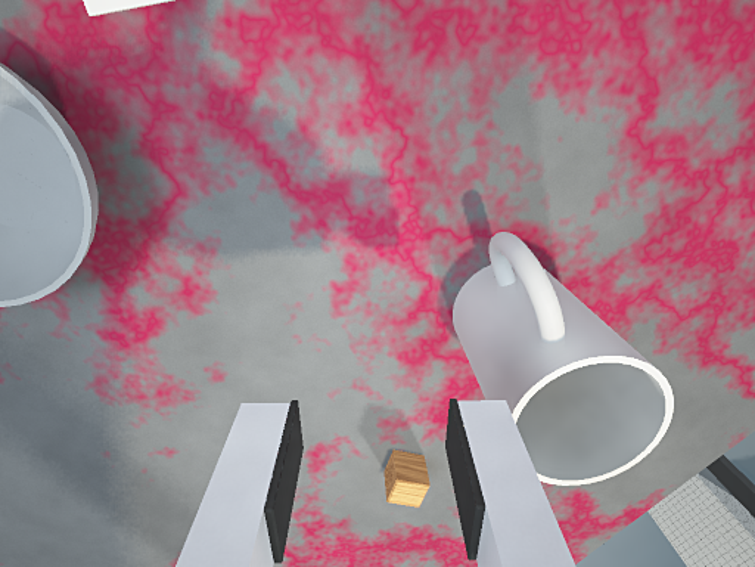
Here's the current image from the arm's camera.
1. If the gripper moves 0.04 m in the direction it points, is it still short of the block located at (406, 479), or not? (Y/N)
Y.
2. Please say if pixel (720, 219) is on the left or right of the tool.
Looks like right.
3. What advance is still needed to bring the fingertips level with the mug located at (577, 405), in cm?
It's 7.2 cm.
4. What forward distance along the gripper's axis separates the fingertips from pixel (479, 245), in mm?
Looks like 133 mm.
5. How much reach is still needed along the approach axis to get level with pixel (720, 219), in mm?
Pixel (720, 219) is 140 mm ahead.
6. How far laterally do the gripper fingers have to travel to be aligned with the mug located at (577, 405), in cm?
That's 10.6 cm right.
